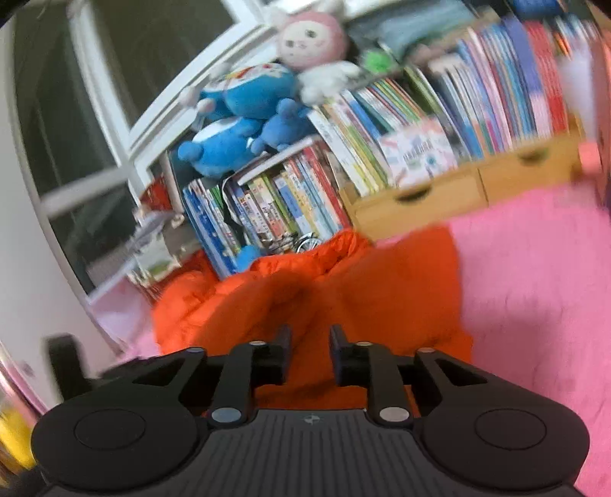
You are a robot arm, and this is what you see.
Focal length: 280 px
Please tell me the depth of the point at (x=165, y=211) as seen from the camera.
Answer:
64.8 cm
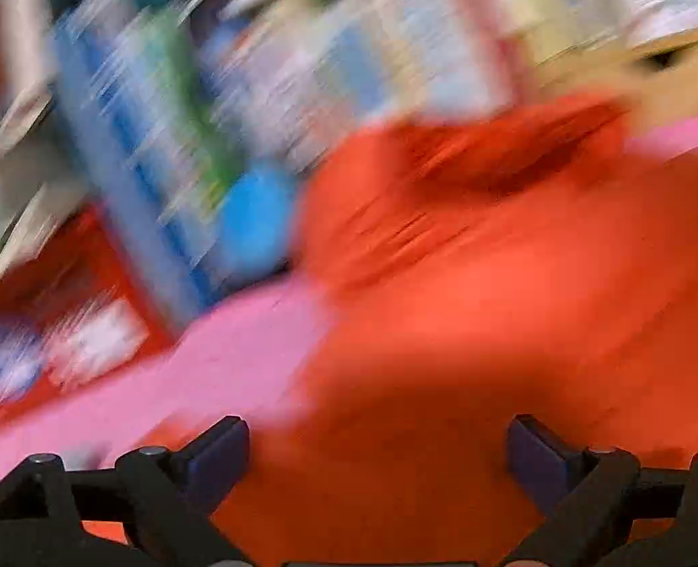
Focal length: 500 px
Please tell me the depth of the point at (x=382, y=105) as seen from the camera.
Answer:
41.6 cm
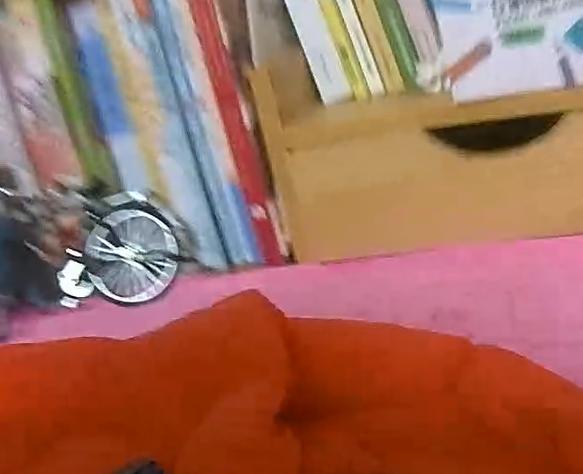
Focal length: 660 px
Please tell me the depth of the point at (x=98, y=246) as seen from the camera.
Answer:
45.9 cm
